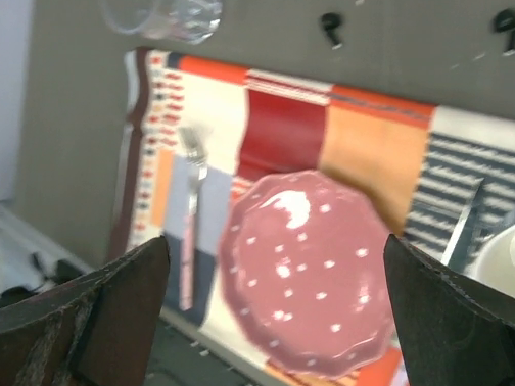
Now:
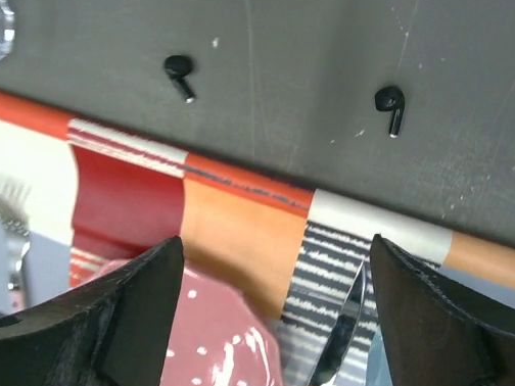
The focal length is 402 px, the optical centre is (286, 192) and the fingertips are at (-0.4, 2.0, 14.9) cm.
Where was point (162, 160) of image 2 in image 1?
[313, 91]
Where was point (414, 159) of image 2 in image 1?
out of view
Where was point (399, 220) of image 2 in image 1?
out of view
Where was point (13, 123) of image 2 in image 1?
[209, 77]
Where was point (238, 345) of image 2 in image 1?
[362, 259]
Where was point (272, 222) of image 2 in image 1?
[399, 138]
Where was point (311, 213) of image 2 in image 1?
[434, 126]
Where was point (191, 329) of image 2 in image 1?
[321, 243]
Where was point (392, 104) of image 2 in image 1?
[505, 23]
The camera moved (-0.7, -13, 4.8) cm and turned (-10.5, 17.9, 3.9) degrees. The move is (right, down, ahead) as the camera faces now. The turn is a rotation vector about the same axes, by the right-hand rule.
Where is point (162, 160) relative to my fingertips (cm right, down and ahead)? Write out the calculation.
Match in image 1: (313, 91)
Lens distortion: small
Without the rotation = (313, 91) rotated by (10.5, -17.9, -3.9) degrees = (172, 5)
Shift in y = 5 - 160 = -155 px
Pixels from centre = 5 - 192 = -187 px
Depth = (focal length · move down - pixels from centre · move ahead) / shift = (402 · (-13) - (-187) · 4.8) / (-155) = (-5226 - (-897.6)) / (-155) = -4328.4 / (-155) = 27.9 cm
Right of the camera = (x - centre x) · depth / focal length = (162 - 286) · 27.9 / 402 = -8.6 cm
Down from the camera = (y - centre y) · depth / focal length = (160 - 192) · 27.9 / 402 = -2.2 cm
From the fingertips = (right, down, depth) - fingertips = (-8.6, -2.2, 27.9) - (-0.4, 2.0, 14.9) = (-8.2, -4.2, 13.0) cm
If I closed now, would that point be between the fingertips? no
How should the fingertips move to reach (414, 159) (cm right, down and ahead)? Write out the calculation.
Match in image 1: out of view, so can't triangulate
Estimated depth ≈ 26.1 cm
Right of the camera = (x - centre x) · depth / focal length = (414 - 286) · 26.1 / 402 = 8.3 cm
Down from the camera = (y - centre y) · depth / focal length = (159 - 192) · 26.1 / 402 = -2.1 cm
From the fingertips = (right, down, depth) - fingertips = (8.3, -2.1, 26.1) - (-0.4, 2.0, 14.9) = (8.7, -4.1, 11.2) cm
If I closed now, would that point be between the fingertips? no
